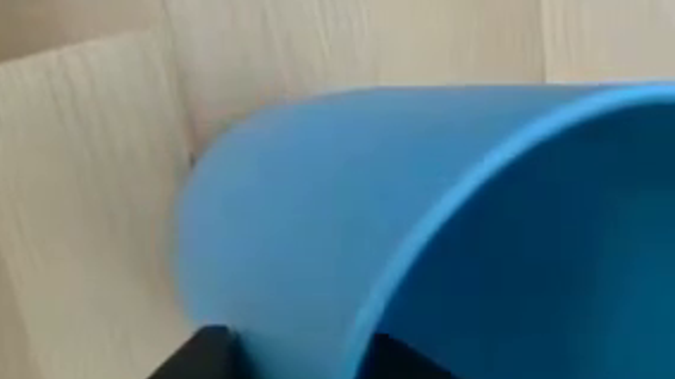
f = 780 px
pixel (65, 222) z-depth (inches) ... 6.6
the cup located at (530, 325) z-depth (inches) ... 5.6
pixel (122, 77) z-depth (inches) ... 6.6
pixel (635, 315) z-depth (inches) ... 5.1
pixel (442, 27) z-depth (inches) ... 8.0
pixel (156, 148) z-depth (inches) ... 6.9
